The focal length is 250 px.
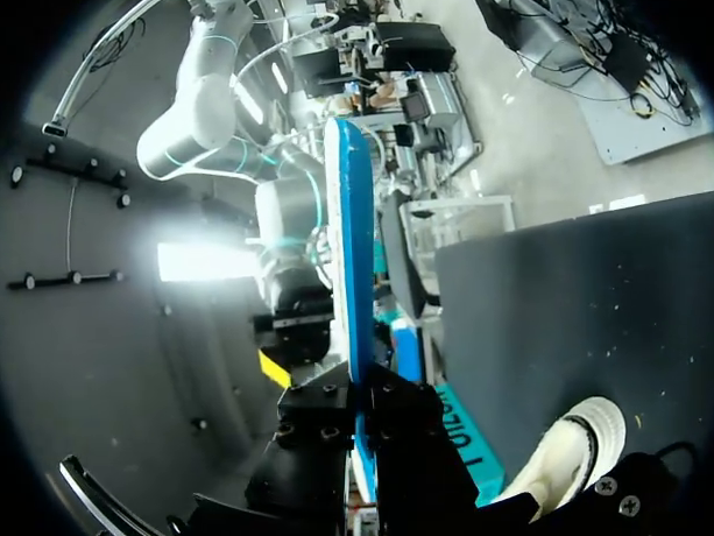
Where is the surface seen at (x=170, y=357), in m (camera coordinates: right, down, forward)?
(-2.046, 0.953, 1.991)

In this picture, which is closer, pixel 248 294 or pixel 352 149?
pixel 352 149

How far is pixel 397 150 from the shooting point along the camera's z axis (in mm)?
2813

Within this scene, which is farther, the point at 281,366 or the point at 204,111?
the point at 204,111

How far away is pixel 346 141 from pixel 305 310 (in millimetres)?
219

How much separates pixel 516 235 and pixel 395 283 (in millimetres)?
1725

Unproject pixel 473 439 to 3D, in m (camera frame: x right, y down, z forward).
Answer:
(0.246, 0.360, 0.382)

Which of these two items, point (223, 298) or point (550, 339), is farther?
point (223, 298)

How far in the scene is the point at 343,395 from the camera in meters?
0.079

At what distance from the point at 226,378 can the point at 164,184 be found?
8.723 ft

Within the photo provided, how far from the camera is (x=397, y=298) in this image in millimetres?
1920

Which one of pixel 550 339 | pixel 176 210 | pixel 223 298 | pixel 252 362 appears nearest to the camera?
pixel 550 339

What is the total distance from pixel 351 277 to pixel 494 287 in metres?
0.341

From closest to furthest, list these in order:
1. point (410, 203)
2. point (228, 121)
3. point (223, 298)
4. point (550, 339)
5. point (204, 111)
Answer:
point (550, 339), point (204, 111), point (228, 121), point (410, 203), point (223, 298)

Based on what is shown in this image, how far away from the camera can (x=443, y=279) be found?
0.624 metres

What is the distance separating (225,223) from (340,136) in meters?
3.649

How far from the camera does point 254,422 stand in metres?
3.244

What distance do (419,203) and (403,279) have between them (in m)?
0.448

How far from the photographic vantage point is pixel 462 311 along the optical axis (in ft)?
1.634

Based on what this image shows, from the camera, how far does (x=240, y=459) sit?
2520 mm

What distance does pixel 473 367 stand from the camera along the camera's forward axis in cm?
45.2

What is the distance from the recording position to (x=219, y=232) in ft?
9.760

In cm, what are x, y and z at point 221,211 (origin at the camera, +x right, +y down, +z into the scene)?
(-190.4, -81.0, 304.3)
